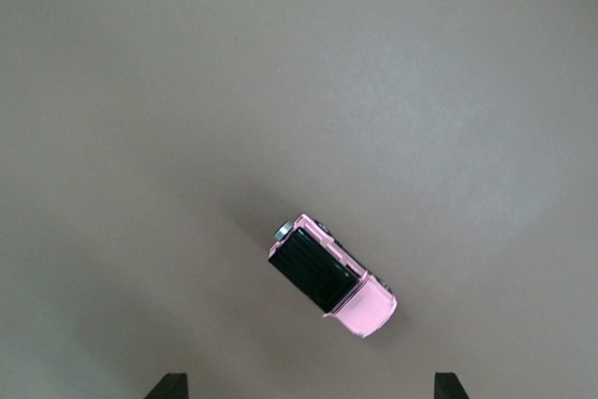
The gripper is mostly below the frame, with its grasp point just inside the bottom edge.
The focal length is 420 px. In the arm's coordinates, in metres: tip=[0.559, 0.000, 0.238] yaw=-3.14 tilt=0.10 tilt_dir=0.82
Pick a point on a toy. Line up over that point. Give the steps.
Toy: at (333, 274)
Spot straight below the gripper: (342, 257)
Offset right in the image ≈ -0.007 m
Offset up in the image ≈ -0.013 m
Image right, in the arm's axes = (cos(yaw), sin(yaw)) = (cos(-3.14), sin(-3.14)) = (-1.000, -0.002)
Image up, in the arm's axes = (-sin(yaw), cos(yaw)) = (0.002, -1.000)
Move = offset right × image right + offset up × image up = -0.007 × (-1.000, -0.002) + (-0.013) × (0.002, -1.000) = (0.007, 0.013) m
Goal = tip + move = (0.559, 0.000) + (0.007, 0.013) = (0.566, 0.013) m
Length of the move = √(0.007² + 0.013²) = 0.015 m
Lined up before moving (within 0.02 m)? 0.015 < 0.02, so yes
